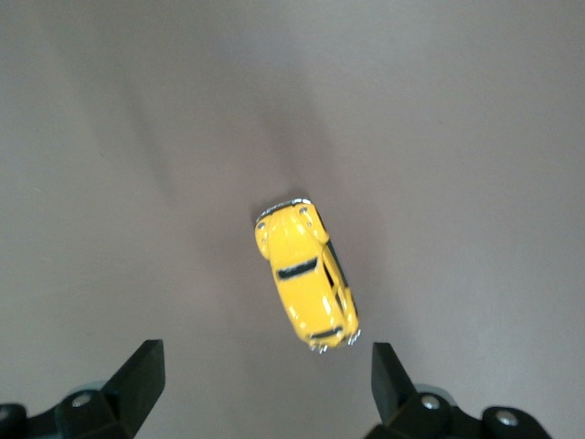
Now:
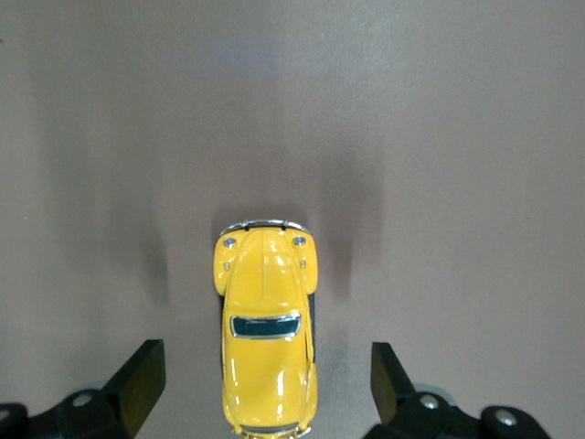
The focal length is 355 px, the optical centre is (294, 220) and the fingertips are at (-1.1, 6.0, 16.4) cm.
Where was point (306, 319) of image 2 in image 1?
[323, 258]
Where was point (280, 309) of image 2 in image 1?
[303, 257]
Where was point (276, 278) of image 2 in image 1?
[295, 238]
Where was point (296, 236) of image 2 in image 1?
[301, 207]
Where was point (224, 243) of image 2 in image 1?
[258, 227]
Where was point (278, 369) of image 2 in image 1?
[317, 294]
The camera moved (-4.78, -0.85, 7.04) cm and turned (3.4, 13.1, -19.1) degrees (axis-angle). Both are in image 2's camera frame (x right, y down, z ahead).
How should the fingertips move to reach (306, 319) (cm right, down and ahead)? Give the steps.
Same point in image 1: (323, 258)
Lens distortion: small
Without the rotation = (323, 258) rotated by (-3.4, -13.1, 19.1) degrees = (225, 274)
Shift in x = 225 - 306 = -81 px
Pixels from centre = 225 - 294 = -69 px
Depth = (focal length * move right - pixels from centre * move ahead) / shift = (355 * (-4.78) - (-69) * 7.04) / (-81) = (-1696.9 - (-485.76)) / (-81) = -1211.14 / (-81) = 15.0 cm
Right of the camera = (x - centre x) * depth / focal length = (306 - 294) * 15.0 / 355 = 0.5 cm
Down from the camera = (y - centre y) * depth / focal length = (319 - 220) * 15.0 / 355 = 4.2 cm
From the fingertips = (right, down, depth) - fingertips = (0.5, 4.2, 15.0) - (-1.1, 6.0, 16.4) = (1.6, -1.8, -1.4) cm
Would the fingertips close on that exact spot? no
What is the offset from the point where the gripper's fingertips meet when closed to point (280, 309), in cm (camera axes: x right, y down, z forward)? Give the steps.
Same point in image 1: (303, 257)
Lens distortion: small
Without the rotation = (303, 257) rotated by (-3.4, -13.1, 19.1) degrees = (205, 267)
Shift in x = 205 - 280 = -75 px
Pixels from centre = 205 - 294 = -89 px
Depth = (focal length * move right - pixels from centre * move ahead) / shift = (355 * (-4.78) - (-89) * 7.04) / (-75) = (-1696.9 - (-626.56)) / (-75) = -1070.34 / (-75) = 14.3 cm
Right of the camera = (x - centre x) * depth / focal length = (280 - 294) * 14.3 / 355 = -0.6 cm
Down from the camera = (y - centre y) * depth / focal length = (309 - 220) * 14.3 / 355 = 3.6 cm
From the fingertips = (right, down, depth) - fingertips = (-0.6, 3.6, 14.3) - (-1.1, 6.0, 16.4) = (0.5, -2.4, -2.1) cm
Would the fingertips close on that exact spot? no
